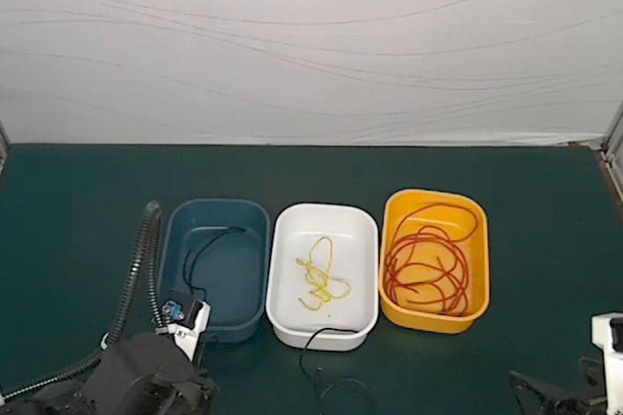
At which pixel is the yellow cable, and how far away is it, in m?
(318, 267), 1.019 m
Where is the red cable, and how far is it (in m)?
(426, 262), 1.068 m
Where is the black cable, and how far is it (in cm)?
(232, 227), 110.0 cm
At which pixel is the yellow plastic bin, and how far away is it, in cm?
(435, 243), 109.8 cm
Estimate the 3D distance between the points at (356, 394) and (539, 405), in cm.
32.6
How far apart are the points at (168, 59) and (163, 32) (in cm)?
5.0
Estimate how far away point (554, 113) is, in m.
1.221
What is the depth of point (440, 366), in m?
0.960
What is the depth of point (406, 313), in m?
0.946
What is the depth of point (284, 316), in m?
1.000
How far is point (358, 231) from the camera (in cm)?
107.2
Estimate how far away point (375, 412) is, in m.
0.893
